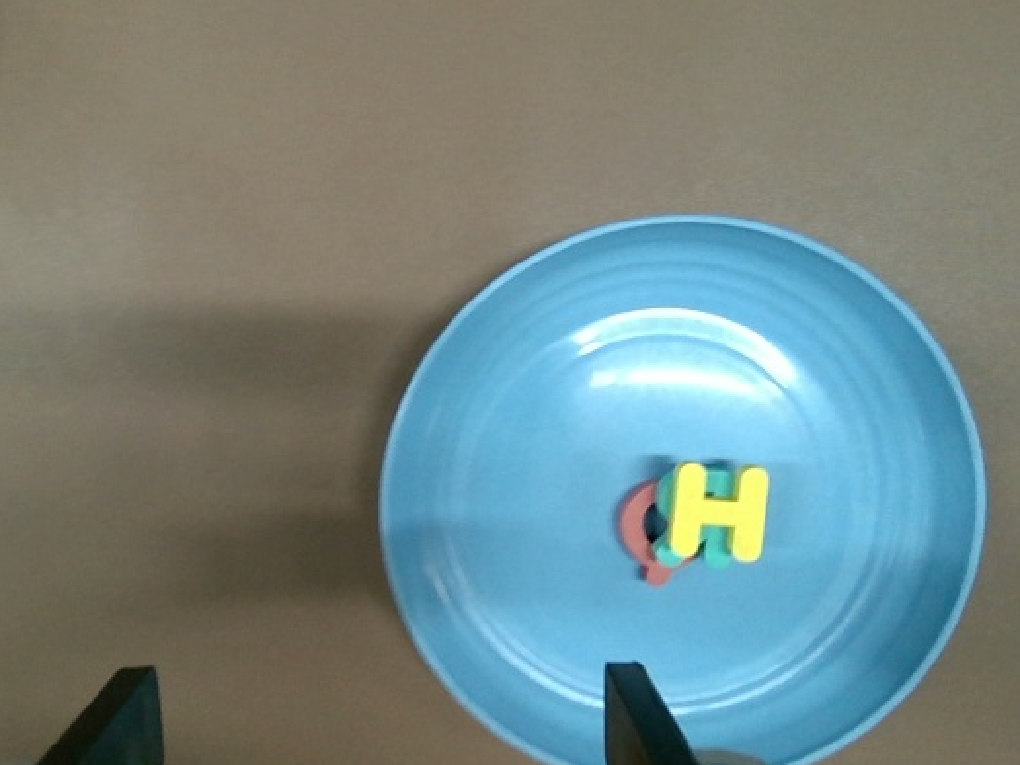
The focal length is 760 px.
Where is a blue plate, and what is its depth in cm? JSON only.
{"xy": [859, 379], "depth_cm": 25.6}
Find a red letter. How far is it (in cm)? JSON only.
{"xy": [638, 537], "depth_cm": 26.6}
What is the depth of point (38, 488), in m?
0.299
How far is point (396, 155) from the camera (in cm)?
27.3
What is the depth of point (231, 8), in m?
0.274
